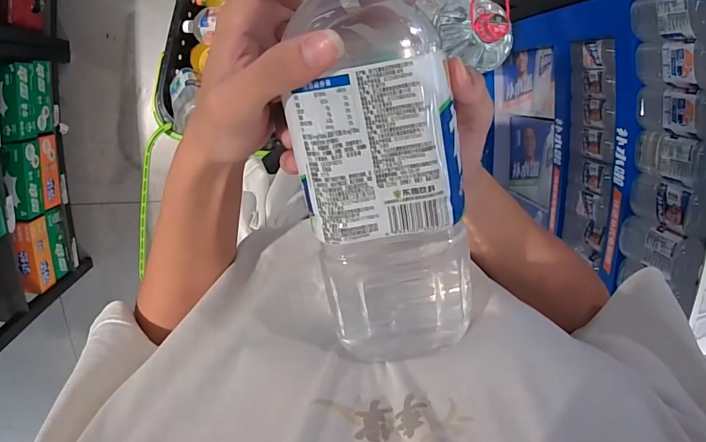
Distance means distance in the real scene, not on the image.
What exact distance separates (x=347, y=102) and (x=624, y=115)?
75.2 cm

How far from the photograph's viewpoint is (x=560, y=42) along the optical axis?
91.8 cm

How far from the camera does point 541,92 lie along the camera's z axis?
3.630 feet

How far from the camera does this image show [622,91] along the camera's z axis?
0.699 meters

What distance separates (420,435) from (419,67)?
167 mm

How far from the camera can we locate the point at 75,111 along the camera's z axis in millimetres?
1294

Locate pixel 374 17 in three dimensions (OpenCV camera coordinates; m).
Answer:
(0.012, -0.093, 0.188)

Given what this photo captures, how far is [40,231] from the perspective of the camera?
3.589 feet

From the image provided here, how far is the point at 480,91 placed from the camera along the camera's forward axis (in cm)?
21.3

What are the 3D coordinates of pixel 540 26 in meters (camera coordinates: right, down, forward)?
(0.503, -0.499, 1.006)

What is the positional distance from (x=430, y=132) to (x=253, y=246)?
20.5 cm

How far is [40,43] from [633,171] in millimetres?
1619

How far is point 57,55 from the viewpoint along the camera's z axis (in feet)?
3.810

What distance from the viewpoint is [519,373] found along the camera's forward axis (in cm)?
20.6

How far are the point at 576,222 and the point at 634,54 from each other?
43.5 centimetres

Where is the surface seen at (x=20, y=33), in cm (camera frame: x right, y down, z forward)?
(-98.6, -57.5, 96.3)

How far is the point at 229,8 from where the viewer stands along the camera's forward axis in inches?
7.49
